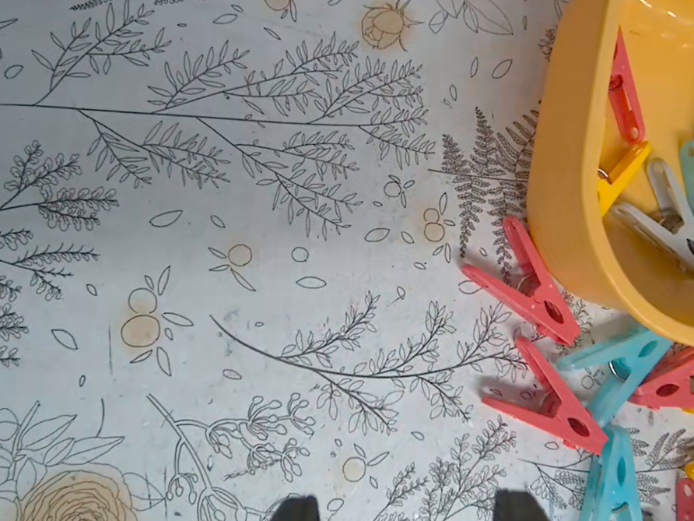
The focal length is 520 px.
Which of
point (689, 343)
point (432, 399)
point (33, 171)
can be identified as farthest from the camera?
point (432, 399)

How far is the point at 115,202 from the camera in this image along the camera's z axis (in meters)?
0.196

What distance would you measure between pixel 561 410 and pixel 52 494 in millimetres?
188

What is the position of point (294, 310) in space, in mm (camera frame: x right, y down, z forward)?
(-19, 17, 206)

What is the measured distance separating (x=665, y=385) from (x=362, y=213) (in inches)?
6.06

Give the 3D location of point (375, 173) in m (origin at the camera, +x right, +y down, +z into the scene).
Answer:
(0.013, -0.034, 0.212)

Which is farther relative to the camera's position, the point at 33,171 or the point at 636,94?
the point at 636,94

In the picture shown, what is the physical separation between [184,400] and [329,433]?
54 millimetres

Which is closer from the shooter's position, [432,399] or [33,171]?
[33,171]

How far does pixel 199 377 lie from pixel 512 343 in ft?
0.411

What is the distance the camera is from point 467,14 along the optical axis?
8.55 inches

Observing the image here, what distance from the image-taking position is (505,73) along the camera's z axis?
22.0 centimetres

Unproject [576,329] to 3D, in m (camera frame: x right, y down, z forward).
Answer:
(0.097, 0.027, 0.213)

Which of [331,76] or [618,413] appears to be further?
[618,413]

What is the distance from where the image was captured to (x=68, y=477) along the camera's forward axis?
19.4 cm

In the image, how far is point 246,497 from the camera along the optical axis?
204mm

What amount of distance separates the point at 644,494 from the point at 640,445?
2.0 cm

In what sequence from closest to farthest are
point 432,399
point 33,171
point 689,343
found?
point 689,343 → point 33,171 → point 432,399

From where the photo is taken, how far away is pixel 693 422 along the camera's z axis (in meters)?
0.236

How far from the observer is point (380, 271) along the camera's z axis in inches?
8.34

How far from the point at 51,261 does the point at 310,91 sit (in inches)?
4.26

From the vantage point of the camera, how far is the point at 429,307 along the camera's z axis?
0.215 metres

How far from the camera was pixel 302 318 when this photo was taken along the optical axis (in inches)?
8.15
